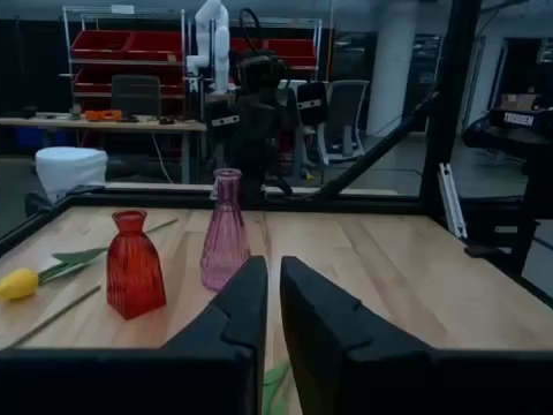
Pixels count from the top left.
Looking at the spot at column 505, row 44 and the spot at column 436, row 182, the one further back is the spot at column 505, row 44.
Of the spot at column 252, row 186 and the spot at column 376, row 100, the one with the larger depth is the spot at column 376, row 100.
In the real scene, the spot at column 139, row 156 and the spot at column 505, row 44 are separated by 189.3 in, point to point.
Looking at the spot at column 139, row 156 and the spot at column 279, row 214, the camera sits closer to the spot at column 279, row 214.
